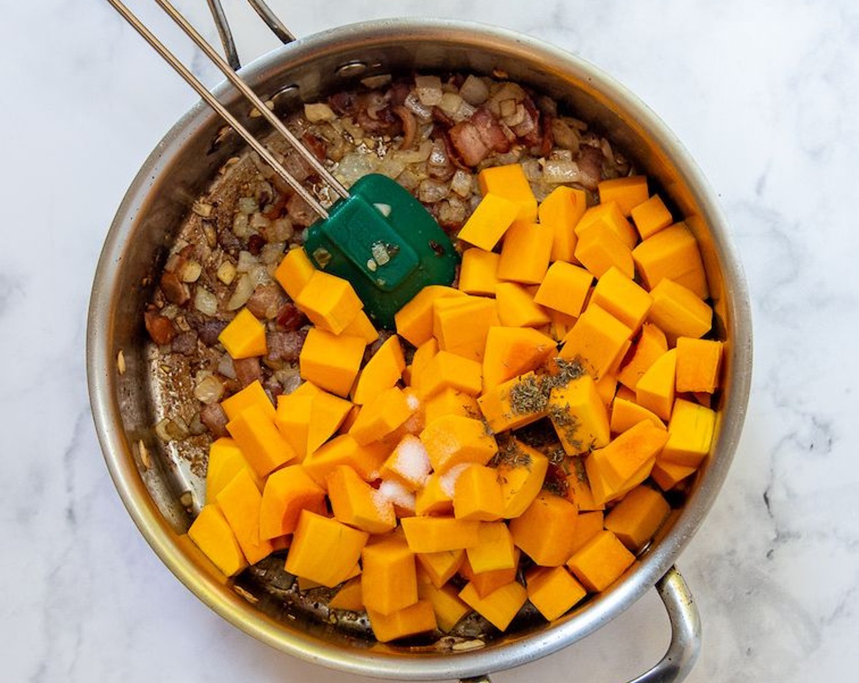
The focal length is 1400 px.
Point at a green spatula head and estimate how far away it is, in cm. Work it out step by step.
Pixel: (381, 246)
Endpoints: (330, 210), (448, 283)
Size in pixels = √((448 − 330)² + (283 − 210)²) = 139 px
Physical size ≈ 5.9 cm
Depth = focal length × physical size ÷ size in pixels = 1400 × 5.9 ÷ 139 = 59.4 cm
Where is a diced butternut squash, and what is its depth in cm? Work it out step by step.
Pixel: (244, 515)
Endpoints: (235, 476), (257, 562)
Size in pixels = √((257 − 235)² + (562 − 476)²) = 89 px
Physical size ≈ 3.7 cm
Depth = focal length × physical size ÷ size in pixels = 1400 × 3.7 ÷ 89 = 58.2 cm
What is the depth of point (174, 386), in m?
0.627
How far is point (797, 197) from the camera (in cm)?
61.9
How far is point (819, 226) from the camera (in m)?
0.618
